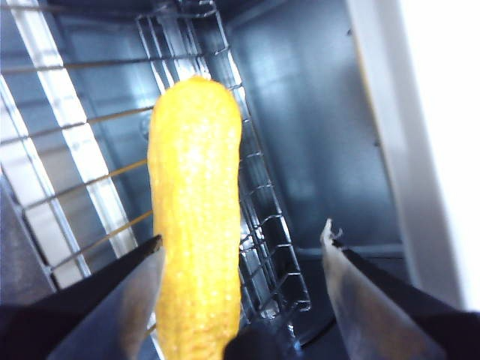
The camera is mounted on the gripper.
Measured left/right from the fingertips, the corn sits two centimetres to the left.
